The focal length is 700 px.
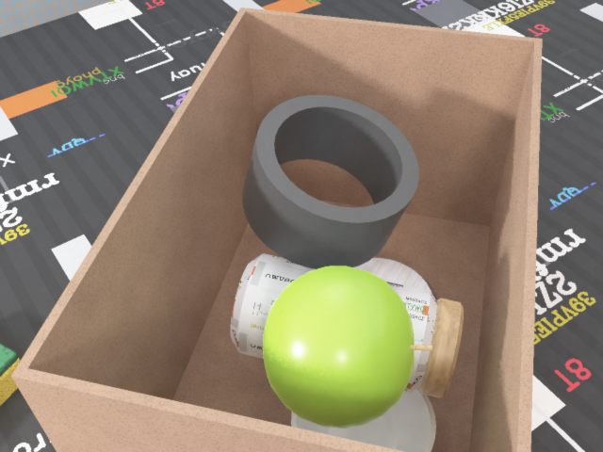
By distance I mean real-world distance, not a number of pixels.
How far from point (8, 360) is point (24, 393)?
18.3cm

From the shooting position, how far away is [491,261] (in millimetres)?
490

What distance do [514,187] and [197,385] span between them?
239mm

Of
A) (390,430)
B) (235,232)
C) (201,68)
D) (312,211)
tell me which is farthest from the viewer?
(201,68)

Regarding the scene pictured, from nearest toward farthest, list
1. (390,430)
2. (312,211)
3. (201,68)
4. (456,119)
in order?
1. (312,211)
2. (390,430)
3. (456,119)
4. (201,68)

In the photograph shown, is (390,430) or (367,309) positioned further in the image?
(390,430)

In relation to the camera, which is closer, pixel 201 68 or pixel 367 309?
pixel 367 309

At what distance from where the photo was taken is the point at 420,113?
0.497 m

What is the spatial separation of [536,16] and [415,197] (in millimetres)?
363

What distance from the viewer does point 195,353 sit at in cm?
48.0

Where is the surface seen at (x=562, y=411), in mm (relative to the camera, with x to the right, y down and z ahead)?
(167, 119, 446)

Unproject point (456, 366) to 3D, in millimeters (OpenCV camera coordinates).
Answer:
(104, 95, 468)

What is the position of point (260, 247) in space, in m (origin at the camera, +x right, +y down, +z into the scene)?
(-0.032, 0.017, 0.548)

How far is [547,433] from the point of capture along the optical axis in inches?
17.15

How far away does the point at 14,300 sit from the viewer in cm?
52.1

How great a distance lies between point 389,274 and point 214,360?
0.134m

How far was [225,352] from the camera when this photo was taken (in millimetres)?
480

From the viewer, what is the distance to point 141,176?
358mm

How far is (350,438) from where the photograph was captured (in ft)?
1.409

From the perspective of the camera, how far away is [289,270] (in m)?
0.401

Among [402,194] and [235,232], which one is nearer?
[402,194]

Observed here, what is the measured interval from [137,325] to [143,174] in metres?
0.084

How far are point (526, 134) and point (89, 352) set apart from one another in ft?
0.863
